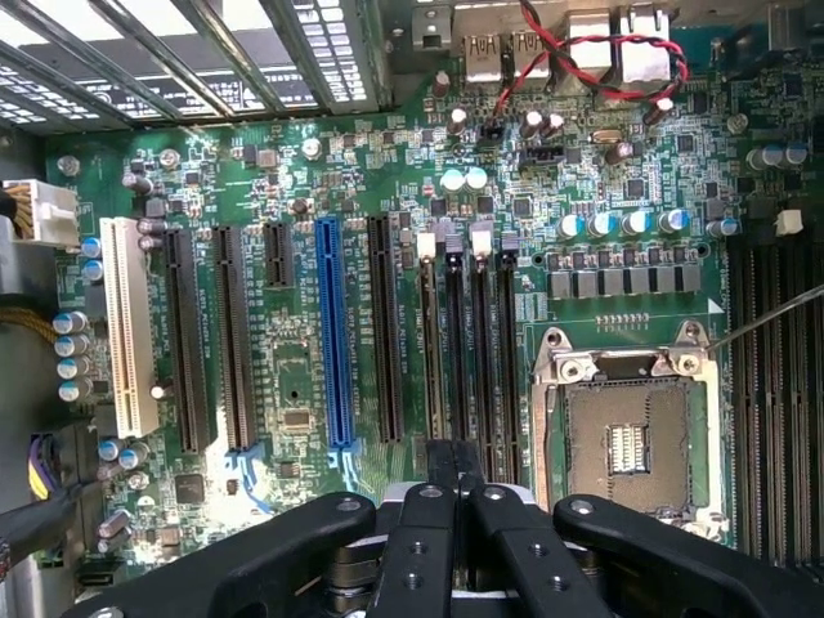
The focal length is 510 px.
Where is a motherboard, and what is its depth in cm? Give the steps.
Position in the image: (316, 296)
Endpoints: (84, 330), (729, 297)
Apparent size = sqrt((729 - 84)**2 + (330 - 297)**2) = 646 px
Physical size ~ 26.6 cm
Distance from the camera = focal length * physical size / apparent size = 510 * 26.6 / 646 = 21.0 cm
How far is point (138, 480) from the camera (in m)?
0.211
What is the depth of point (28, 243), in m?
0.188
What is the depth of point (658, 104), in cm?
19.1
